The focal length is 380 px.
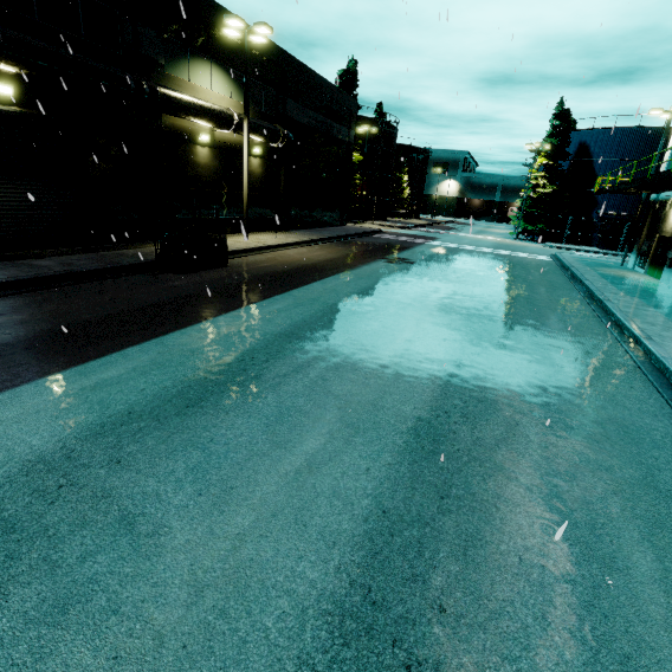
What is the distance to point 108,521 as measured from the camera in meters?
3.77

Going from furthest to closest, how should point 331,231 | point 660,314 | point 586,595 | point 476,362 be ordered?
point 331,231, point 660,314, point 476,362, point 586,595

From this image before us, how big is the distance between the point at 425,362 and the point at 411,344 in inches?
38.5

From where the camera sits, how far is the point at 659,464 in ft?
17.1

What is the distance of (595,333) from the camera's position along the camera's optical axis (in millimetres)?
10953

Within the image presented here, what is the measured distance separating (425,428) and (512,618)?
2668 millimetres

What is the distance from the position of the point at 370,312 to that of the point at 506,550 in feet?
25.6

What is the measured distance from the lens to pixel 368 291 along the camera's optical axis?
13394mm

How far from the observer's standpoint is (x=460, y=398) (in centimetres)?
658

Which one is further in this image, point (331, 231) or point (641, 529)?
point (331, 231)

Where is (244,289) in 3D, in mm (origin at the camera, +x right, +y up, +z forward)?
(-2913, 1511, 12249)

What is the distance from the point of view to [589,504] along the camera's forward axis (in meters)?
4.38

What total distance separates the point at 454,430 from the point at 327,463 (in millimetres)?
2098

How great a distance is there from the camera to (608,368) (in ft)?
27.6

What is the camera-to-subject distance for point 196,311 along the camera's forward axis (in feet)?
32.1

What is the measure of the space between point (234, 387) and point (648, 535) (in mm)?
5719

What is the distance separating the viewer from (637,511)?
4.32 metres

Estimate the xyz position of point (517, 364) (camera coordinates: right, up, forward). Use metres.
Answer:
(4.01, -0.63, 8.18)

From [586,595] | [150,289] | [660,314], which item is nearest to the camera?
[586,595]

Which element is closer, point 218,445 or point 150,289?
point 218,445

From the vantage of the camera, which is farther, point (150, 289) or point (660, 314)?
point (660, 314)

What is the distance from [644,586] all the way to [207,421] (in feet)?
17.0

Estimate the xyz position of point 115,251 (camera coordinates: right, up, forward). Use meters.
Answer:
(-8.45, 3.27, 14.87)
